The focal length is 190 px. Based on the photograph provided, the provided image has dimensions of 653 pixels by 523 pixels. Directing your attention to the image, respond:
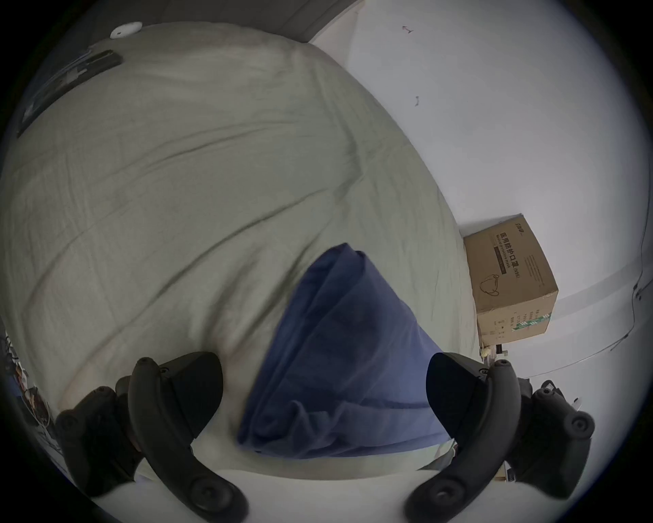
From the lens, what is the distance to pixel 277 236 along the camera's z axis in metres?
0.134

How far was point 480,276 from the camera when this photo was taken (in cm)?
80.1

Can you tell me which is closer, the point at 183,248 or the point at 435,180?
the point at 183,248

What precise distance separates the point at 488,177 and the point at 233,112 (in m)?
1.255

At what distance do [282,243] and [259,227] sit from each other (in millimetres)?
20

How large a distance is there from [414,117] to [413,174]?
1.869 ft

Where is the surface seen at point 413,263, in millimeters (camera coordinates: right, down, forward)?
(136, 2, 286)

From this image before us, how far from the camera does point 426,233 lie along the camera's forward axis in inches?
15.29

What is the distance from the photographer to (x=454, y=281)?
0.484 metres

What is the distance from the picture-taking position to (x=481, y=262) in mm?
831

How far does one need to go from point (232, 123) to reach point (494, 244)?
1.220 m

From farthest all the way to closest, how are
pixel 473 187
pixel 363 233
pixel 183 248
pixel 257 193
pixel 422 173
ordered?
pixel 473 187 → pixel 422 173 → pixel 363 233 → pixel 257 193 → pixel 183 248

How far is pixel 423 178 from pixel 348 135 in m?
0.470

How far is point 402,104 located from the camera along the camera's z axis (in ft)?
2.313

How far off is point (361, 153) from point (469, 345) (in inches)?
26.87

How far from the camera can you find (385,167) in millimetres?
330

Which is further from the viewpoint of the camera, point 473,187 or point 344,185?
point 473,187

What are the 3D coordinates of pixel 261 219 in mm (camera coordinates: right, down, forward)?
(-46, -30, 128)

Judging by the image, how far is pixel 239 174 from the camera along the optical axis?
124 millimetres

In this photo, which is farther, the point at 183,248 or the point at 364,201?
the point at 364,201

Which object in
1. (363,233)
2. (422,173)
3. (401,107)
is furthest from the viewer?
(401,107)

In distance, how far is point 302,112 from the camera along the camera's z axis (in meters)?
0.203

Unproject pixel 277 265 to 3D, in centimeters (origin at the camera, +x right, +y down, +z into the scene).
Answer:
(-3.4, 0.2, 12.8)
